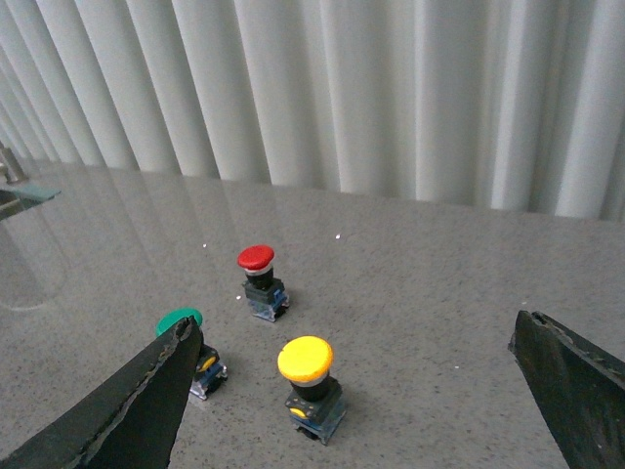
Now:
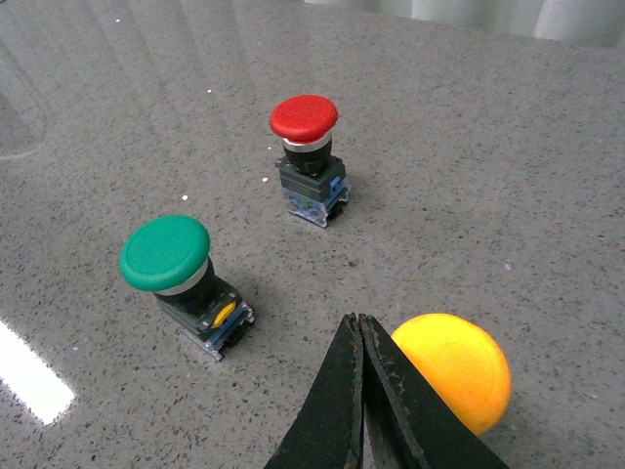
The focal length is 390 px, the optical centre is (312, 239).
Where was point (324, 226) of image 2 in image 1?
[273, 321]
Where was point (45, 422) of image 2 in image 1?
hidden
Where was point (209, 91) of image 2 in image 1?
[204, 245]
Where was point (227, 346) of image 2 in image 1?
[210, 391]
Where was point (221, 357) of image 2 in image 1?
[206, 397]
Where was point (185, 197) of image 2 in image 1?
hidden
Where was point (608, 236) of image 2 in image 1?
[439, 312]
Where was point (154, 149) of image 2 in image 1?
[166, 284]
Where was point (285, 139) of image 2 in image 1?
[246, 269]
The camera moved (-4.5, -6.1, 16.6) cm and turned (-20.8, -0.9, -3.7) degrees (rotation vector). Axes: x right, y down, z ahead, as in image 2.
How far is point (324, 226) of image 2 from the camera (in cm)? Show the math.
In image 1: (273, 321)
Lens distortion: small
With the camera's turn undone = (273, 321) rotated by (20.8, 0.9, 3.7) degrees = (279, 175)
Shift in y = 175 − 226 = -51 px
Pixels from centre = 175 − 239 = -64 px
Depth = (focal length × move down − pixels from centre × move ahead) ÷ shift = (390 × (-6.1) − (-64) × 16.6) ÷ (-51) = (-2379 − (-1062.4)) ÷ (-51) = -1316.6 ÷ (-51) = 25.8 cm
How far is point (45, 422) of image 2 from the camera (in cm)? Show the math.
In image 1: hidden, so can't triangulate
Depth ≈ 20.2 cm
